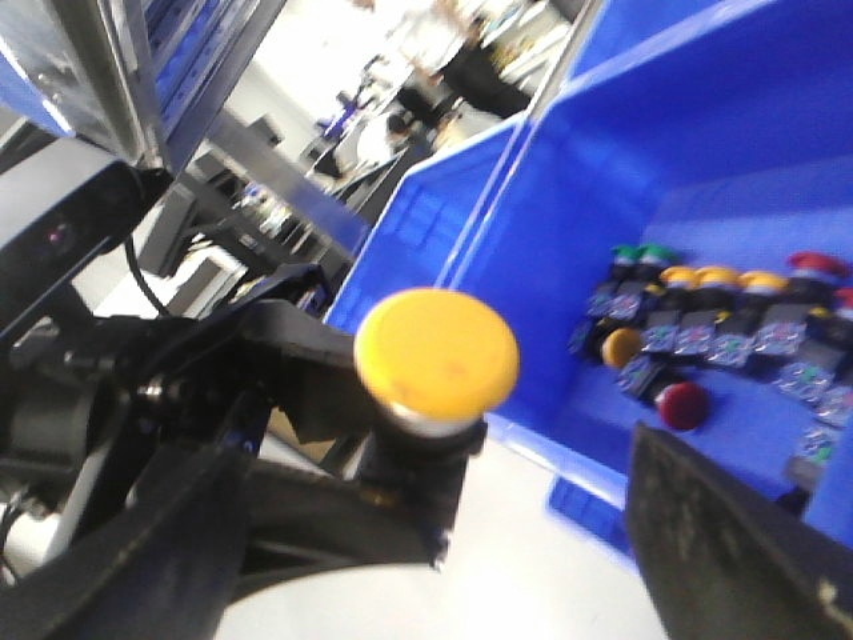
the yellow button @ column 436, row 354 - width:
1.4 inches
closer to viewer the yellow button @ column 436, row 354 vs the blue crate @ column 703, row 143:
the yellow button
